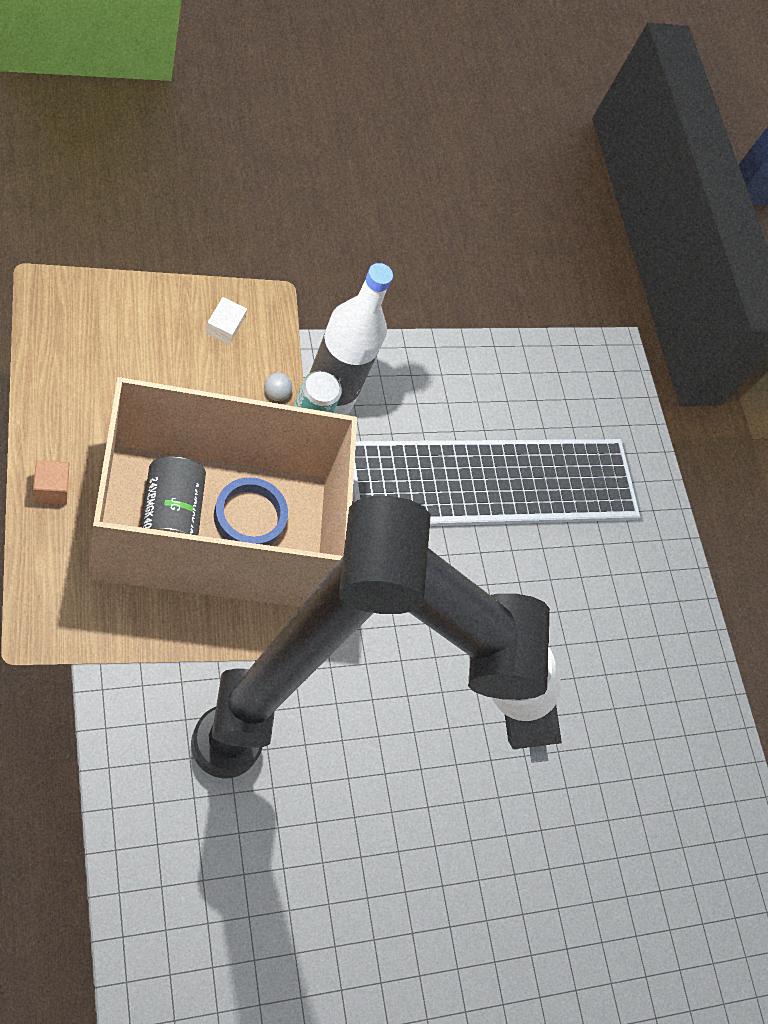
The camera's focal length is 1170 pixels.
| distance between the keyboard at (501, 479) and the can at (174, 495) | 1.6 feet |
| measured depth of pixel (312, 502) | 5.3 feet |
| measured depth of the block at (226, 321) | 5.5 feet |
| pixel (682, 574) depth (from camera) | 5.6 feet |
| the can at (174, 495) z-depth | 4.9 feet |
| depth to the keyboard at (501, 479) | 5.5 feet |
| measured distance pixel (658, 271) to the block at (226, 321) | 5.0 feet |
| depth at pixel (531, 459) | 5.6 feet |
